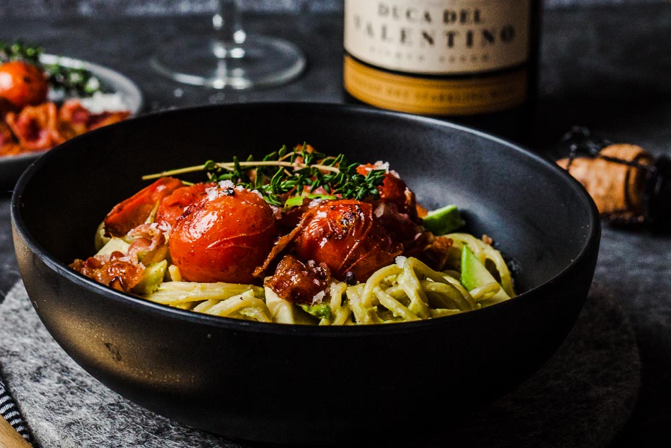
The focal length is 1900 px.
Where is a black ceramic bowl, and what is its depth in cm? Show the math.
Pixel: (287, 355)
Edge pixels: (21, 270), (586, 284)
Size in pixels = √((586 − 21)² + (284 − 270)²) = 565 px
Physical size ≈ 17.5 cm
Distance from the camera = focal length × physical size ÷ size in pixels = 1900 × 17.5 ÷ 565 = 58.8 cm
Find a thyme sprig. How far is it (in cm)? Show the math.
Pixel: (291, 175)
Edge pixels: (144, 175), (381, 181)
Size in pixels = √((381 − 144)² + (181 − 175)²) = 237 px
Physical size ≈ 8.5 cm
Distance from the camera = focal length × physical size ÷ size in pixels = 1900 × 8.5 ÷ 237 = 68.1 cm
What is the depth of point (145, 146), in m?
0.72
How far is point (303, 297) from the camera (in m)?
0.63
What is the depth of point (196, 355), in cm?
56.7
